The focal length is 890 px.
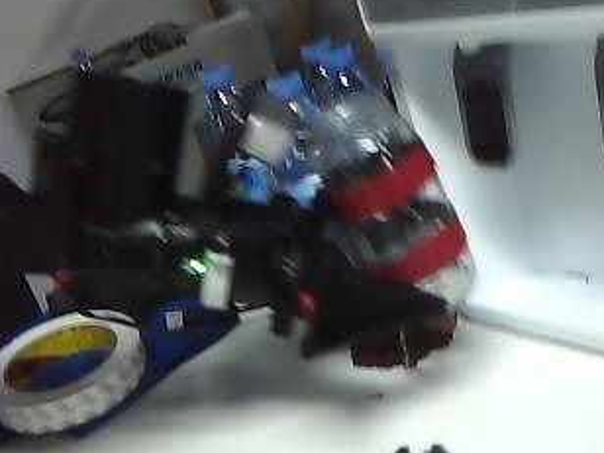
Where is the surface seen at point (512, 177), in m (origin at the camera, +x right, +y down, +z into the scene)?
(0.134, -0.031, 0.559)

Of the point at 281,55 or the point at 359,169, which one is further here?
the point at 281,55

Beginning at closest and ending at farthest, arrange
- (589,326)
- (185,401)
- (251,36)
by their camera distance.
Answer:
(589,326) < (185,401) < (251,36)

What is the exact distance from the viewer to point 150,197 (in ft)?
1.587

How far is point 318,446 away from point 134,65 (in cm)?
160.6

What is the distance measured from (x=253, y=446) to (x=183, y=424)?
72 mm

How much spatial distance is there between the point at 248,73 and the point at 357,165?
175.9 centimetres

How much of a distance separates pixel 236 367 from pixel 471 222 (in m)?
0.209

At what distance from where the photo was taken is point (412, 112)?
1.810ft

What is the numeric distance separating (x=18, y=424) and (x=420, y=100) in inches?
14.46

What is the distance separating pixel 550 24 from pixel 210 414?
352 millimetres

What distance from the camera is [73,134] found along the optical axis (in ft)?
1.590

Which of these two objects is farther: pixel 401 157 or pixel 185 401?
pixel 185 401

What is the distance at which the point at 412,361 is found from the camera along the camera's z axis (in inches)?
23.45

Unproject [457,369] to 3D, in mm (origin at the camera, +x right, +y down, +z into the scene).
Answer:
(100, 93, 568)

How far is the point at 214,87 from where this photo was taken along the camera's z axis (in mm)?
903

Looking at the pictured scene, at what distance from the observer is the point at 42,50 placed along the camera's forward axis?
7.547 ft

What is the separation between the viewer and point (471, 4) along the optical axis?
0.452 metres

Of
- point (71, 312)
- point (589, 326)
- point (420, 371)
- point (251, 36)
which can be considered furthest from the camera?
point (251, 36)

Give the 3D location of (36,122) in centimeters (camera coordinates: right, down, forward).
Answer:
(-64.2, -25.3, 227.5)

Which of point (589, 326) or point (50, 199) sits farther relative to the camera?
point (589, 326)

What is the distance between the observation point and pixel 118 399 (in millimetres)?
663

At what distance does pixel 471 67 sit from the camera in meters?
0.495
